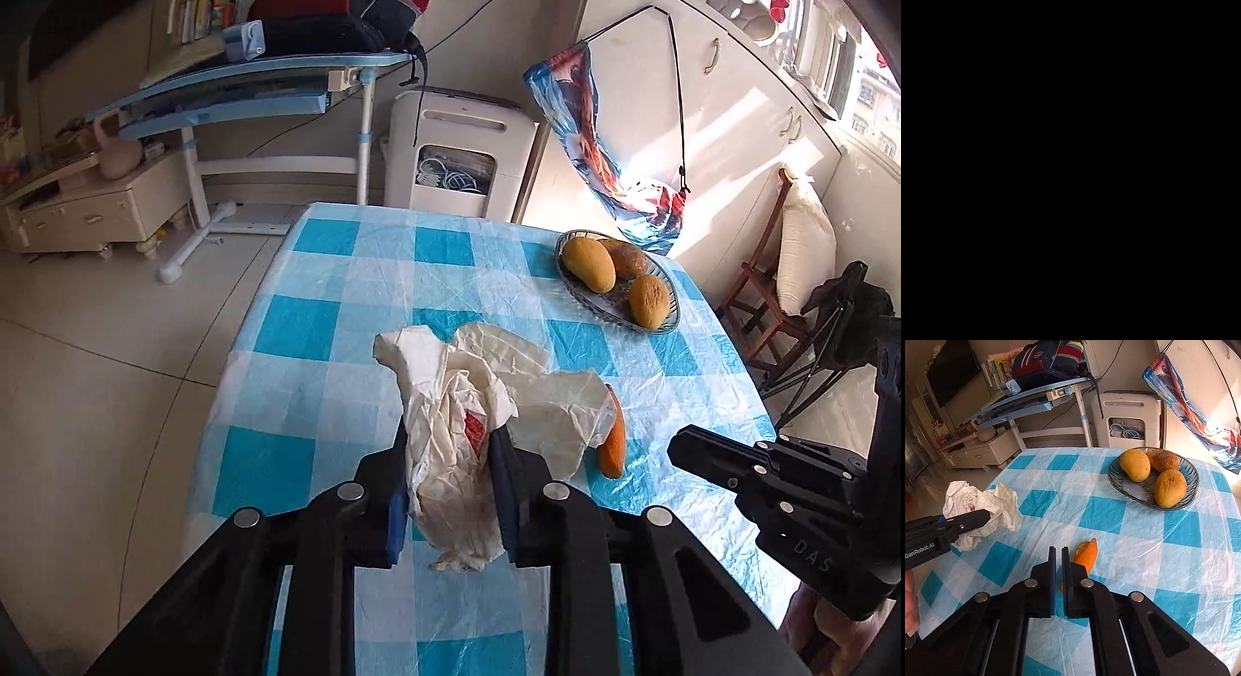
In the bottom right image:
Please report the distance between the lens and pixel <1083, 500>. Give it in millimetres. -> 236 mm
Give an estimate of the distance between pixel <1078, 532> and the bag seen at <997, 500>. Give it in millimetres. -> 105 mm
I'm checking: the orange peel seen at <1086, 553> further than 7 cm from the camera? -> yes
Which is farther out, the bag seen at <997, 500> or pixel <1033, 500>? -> pixel <1033, 500>
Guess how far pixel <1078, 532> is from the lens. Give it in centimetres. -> 20.0 cm
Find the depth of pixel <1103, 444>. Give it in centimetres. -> 86.2 cm
